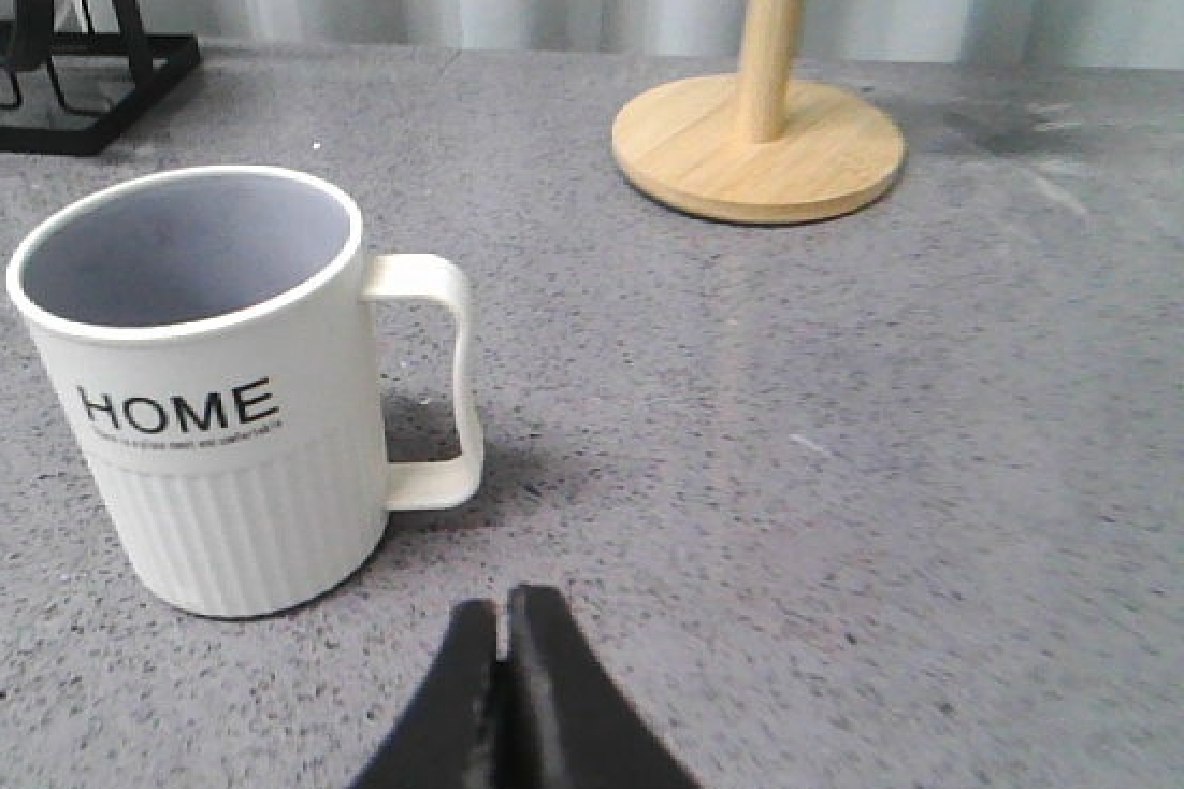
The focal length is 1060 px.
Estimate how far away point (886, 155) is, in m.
0.461
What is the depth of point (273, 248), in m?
0.290
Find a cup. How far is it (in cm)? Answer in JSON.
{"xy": [192, 302], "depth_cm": 29.9}
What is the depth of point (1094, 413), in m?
0.336
